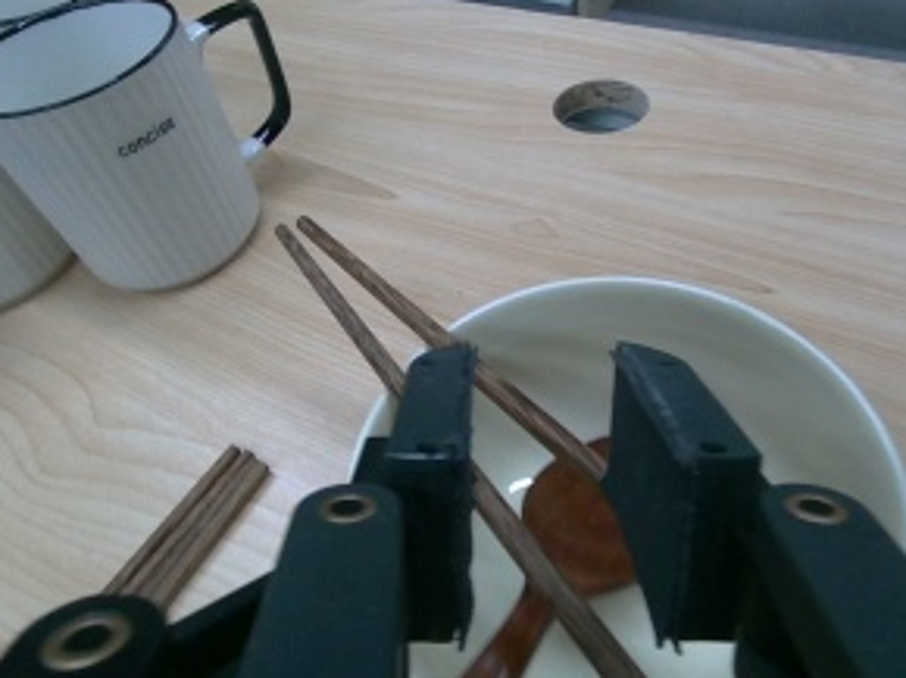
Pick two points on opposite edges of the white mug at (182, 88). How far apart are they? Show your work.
Real size ~ 12.5 cm
Edges: (41, 206), (264, 20)
Size in the image = sqrt((264 - 41)**2 + (206 - 20)**2) = 290 px
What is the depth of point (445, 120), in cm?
36.6
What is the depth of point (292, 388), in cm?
26.4
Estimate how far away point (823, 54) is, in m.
0.360
